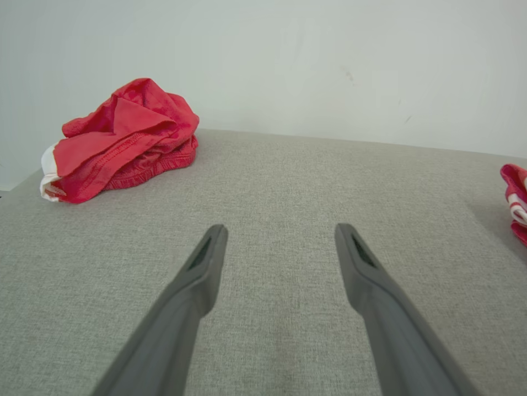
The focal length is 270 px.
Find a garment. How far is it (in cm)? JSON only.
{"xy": [131, 141], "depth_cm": 27.0}
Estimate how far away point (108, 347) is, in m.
0.162
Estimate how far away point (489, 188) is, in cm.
31.6
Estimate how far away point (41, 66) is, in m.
0.580
